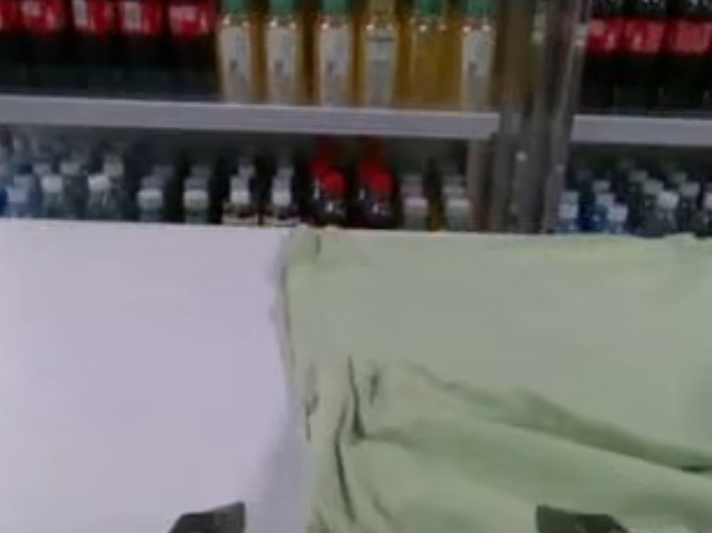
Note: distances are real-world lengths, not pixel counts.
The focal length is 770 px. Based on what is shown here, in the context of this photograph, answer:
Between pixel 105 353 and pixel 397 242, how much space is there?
20.8 centimetres

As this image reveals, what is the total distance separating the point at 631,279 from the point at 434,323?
13.9cm

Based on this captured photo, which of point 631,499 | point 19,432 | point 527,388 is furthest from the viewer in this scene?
point 527,388

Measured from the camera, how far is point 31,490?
0.27m

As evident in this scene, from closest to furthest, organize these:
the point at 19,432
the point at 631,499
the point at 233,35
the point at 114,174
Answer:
the point at 631,499 < the point at 19,432 < the point at 233,35 < the point at 114,174

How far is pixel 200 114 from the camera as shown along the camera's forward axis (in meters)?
1.16

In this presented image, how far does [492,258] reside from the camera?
48.1 cm

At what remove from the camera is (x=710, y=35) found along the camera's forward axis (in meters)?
1.19

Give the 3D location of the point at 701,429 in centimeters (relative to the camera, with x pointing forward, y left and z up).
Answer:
(32.4, -14.8, -7.0)

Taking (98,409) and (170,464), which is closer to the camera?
(170,464)

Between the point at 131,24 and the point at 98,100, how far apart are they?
0.12m

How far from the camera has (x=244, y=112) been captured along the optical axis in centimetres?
116.1

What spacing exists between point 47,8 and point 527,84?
27.28 inches

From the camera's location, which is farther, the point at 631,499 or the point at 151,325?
the point at 151,325

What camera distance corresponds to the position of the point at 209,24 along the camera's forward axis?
3.759 feet

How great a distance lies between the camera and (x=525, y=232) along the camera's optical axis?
117.3 cm

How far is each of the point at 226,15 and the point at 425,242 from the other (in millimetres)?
765

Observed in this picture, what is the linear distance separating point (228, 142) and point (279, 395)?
3.747 ft

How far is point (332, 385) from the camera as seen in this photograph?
34.2cm

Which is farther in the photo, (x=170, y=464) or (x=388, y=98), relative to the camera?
(x=388, y=98)

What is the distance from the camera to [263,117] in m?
1.17

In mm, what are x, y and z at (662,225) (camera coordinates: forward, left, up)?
(1272, -503, 65)

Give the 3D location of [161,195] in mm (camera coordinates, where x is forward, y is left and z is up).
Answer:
(1242, 314, 111)
